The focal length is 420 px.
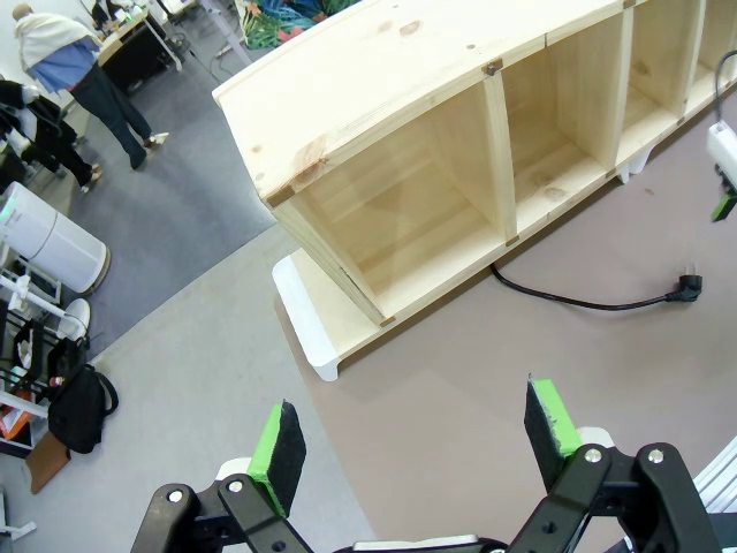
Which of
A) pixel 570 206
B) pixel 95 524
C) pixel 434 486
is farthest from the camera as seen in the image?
pixel 95 524

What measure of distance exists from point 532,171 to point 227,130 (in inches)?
97.38

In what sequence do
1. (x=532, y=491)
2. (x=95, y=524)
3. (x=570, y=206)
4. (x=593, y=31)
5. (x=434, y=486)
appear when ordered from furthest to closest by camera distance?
(x=95, y=524) → (x=570, y=206) → (x=434, y=486) → (x=532, y=491) → (x=593, y=31)

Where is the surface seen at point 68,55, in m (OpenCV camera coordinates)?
(-2.025, -1.532, 1.981)

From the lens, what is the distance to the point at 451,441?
49.2 centimetres

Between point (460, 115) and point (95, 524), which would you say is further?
point (95, 524)

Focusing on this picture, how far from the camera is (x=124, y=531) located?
1.520 metres

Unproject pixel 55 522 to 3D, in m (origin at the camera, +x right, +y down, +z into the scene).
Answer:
(-1.871, 1.434, 1.675)

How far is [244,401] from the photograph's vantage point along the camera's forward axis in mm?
1645

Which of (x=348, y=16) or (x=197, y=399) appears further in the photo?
(x=197, y=399)

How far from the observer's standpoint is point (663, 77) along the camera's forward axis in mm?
463

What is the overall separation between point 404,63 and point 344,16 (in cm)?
12.2

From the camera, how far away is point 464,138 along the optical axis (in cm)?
43.1

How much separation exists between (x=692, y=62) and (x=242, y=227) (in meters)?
2.012

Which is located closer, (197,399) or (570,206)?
(570,206)

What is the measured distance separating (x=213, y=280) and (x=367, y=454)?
167.4 centimetres

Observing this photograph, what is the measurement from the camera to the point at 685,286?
43.3 cm

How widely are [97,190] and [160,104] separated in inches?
37.88

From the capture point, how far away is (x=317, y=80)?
33.0cm

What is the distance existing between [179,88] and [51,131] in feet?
4.025

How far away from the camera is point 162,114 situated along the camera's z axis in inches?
120.60

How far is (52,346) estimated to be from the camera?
6.723 feet

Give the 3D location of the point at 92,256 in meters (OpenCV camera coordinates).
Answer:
(-1.772, -0.170, 2.274)
